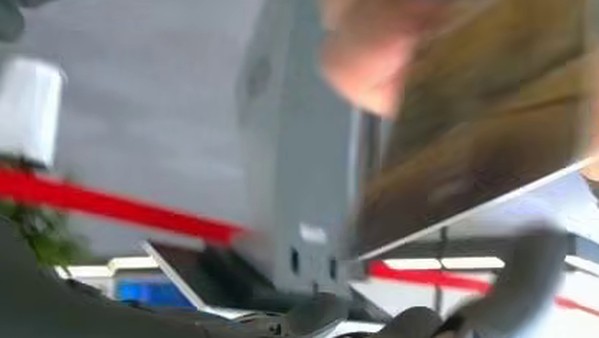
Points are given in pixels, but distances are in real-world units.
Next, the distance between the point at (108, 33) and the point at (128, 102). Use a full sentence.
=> The estimated distance from the point at (128, 102) to the point at (108, 33) is 76.0 cm.
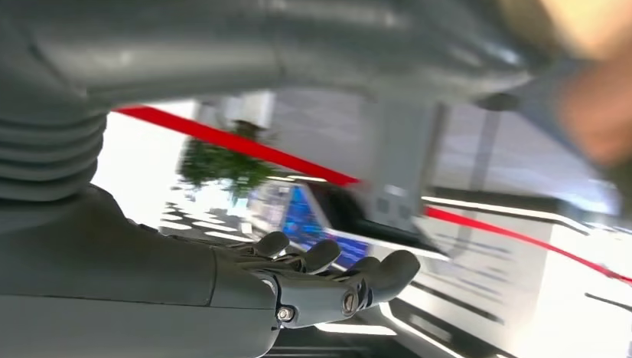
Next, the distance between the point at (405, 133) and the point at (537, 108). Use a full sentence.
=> The estimated distance from the point at (537, 108) to the point at (405, 133) is 151.6 cm.
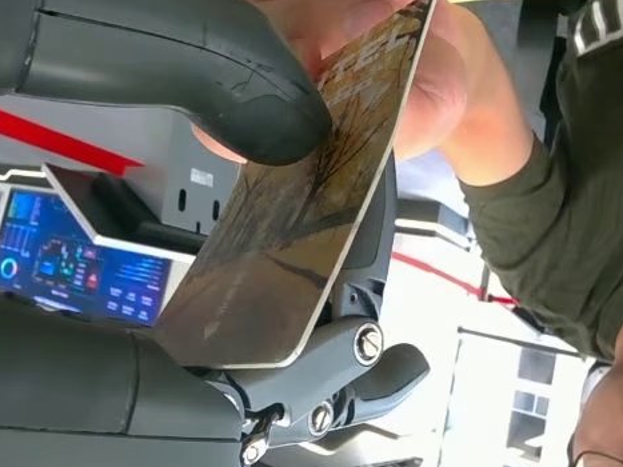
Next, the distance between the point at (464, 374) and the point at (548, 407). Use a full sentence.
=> The estimated distance from the point at (548, 407) to the point at (464, 374) is 86.3 cm.
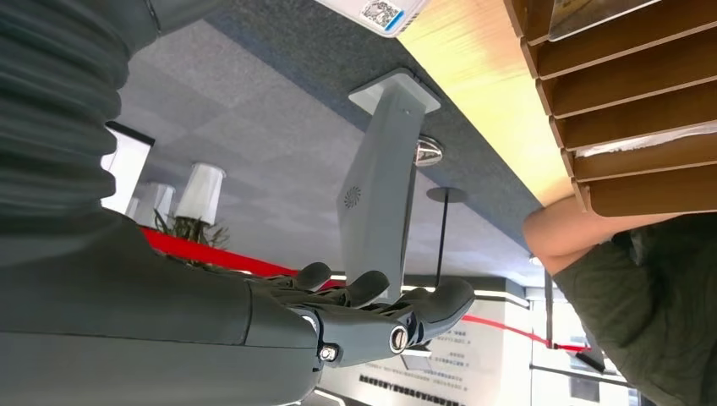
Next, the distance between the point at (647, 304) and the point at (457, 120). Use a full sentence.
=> The estimated distance from the point at (457, 120) to the point at (647, 304) is 128.9 cm.
